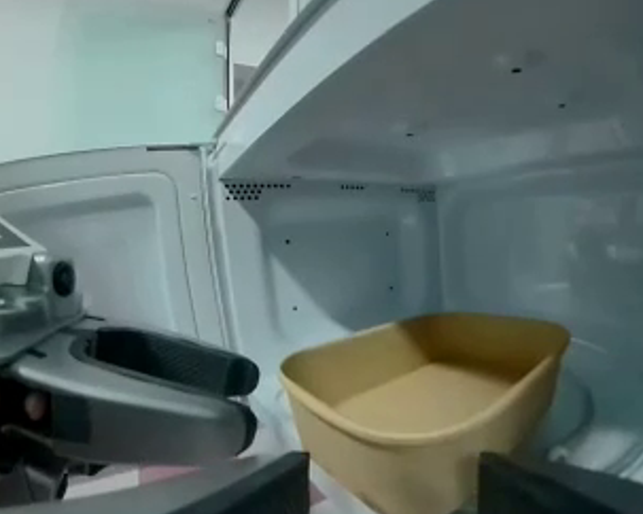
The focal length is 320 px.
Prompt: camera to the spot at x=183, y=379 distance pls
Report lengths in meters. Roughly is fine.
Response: 0.19 m

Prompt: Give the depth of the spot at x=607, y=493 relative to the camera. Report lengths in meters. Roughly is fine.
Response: 0.04 m

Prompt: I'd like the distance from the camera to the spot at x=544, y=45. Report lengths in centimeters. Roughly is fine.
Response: 8 cm

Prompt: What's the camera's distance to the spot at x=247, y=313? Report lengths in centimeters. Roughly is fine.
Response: 28 cm

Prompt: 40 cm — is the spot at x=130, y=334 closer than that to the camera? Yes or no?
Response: yes

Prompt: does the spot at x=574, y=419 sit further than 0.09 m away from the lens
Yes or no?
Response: yes

